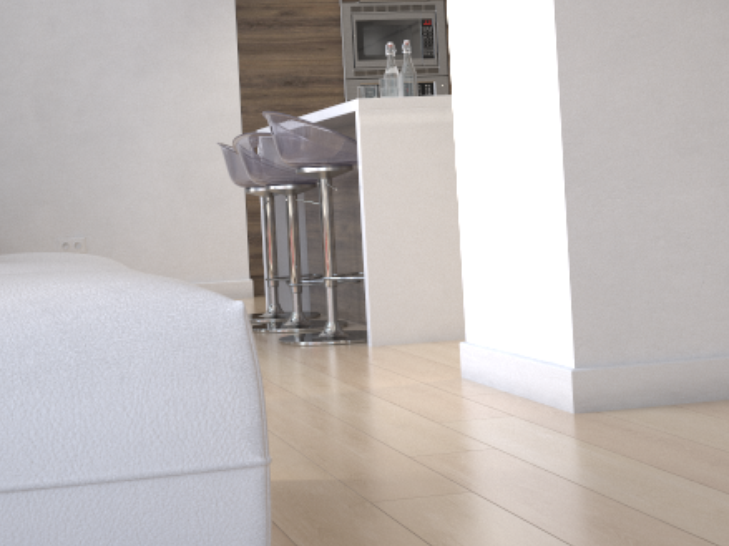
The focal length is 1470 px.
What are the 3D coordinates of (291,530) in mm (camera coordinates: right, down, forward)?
(-114, 396, 2307)

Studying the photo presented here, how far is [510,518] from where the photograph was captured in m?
2.32

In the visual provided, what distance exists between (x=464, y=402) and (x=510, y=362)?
0.61 ft

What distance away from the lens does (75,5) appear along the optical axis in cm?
773

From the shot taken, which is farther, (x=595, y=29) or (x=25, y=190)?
(x=25, y=190)

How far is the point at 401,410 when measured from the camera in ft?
11.5

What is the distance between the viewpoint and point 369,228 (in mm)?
5041

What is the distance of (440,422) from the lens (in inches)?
130

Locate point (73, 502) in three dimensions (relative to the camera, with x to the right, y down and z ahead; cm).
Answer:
(-30, 23, 150)

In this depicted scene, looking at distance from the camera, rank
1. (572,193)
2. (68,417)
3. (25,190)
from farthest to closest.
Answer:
1. (25,190)
2. (572,193)
3. (68,417)

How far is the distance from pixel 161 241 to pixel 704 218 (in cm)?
484

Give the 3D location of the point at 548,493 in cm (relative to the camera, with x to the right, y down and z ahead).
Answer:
(31, 36, 249)

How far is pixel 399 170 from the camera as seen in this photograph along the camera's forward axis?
5060 millimetres

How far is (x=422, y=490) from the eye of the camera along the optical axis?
2565 millimetres

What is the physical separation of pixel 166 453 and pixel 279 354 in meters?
3.43

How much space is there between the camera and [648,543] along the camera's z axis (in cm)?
212

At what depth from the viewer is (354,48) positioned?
813 cm

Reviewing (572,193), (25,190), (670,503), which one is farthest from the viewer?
(25,190)

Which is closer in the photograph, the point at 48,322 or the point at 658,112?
the point at 48,322

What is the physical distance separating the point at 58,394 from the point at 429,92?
6.89 meters

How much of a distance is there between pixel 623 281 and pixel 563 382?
27 centimetres

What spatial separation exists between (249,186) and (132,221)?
1.67m

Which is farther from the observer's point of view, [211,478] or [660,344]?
[660,344]
